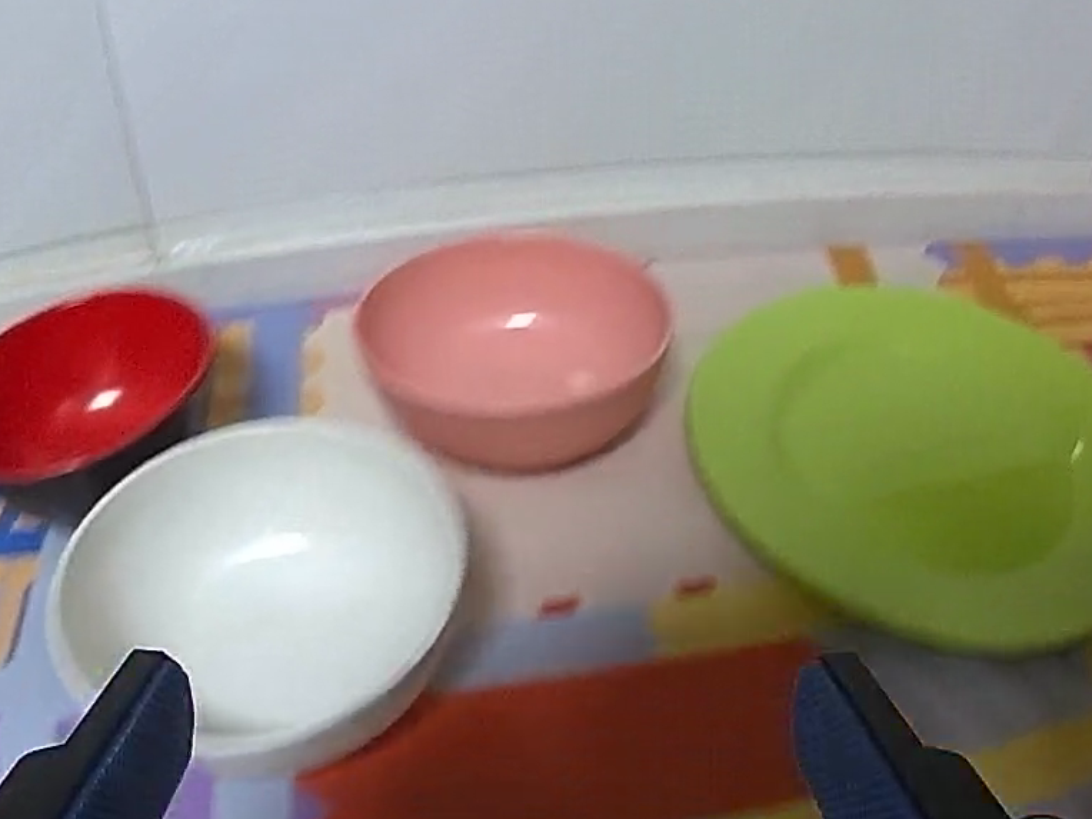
Find the large green plate @ (902,450) in the image. Is the smaller red bowl @ (69,399) to the right or left of it?

left

Horizontally in the photo, is the path from the white bowl @ (299,561) to the large green plate @ (902,450) to the right or to the left?

right

As the frame is displayed, does the white bowl @ (299,561) sit down or up from the pink bowl @ (513,353)?

down

Is the pink bowl @ (513,353) found to the left or right of the large green plate @ (902,450) in this wrist-cam image?

left

